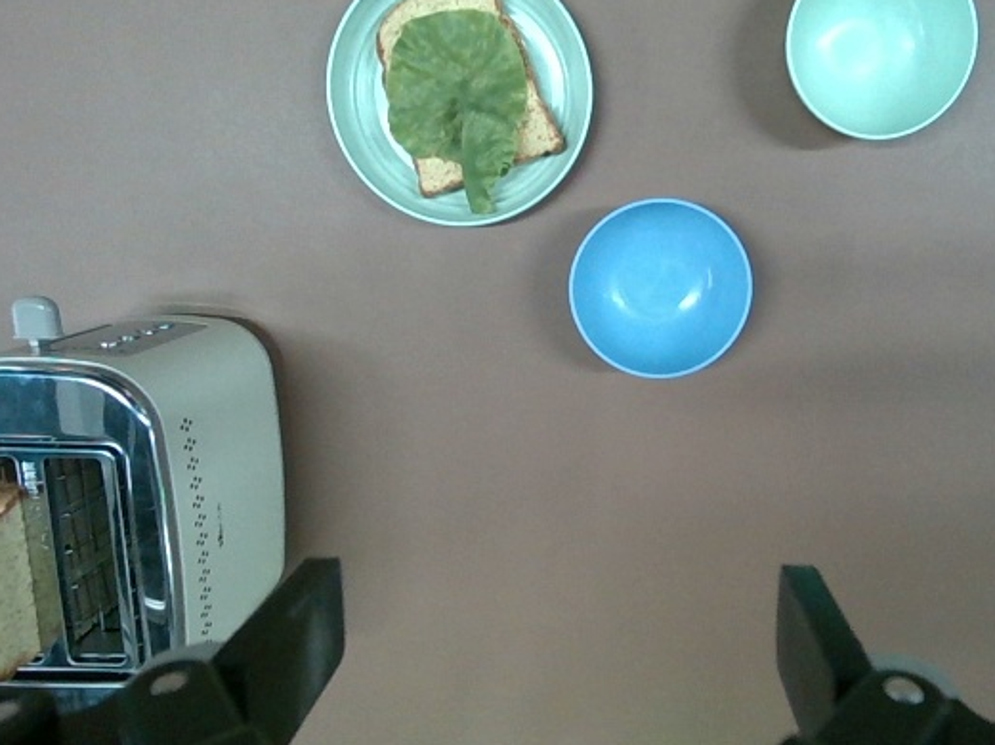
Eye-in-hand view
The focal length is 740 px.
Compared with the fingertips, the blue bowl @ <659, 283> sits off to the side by 51 mm to the right.
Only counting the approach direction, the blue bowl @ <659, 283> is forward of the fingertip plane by 435 mm.
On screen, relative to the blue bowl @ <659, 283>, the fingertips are lower.
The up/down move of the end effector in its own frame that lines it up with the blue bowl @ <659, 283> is 58 mm up.
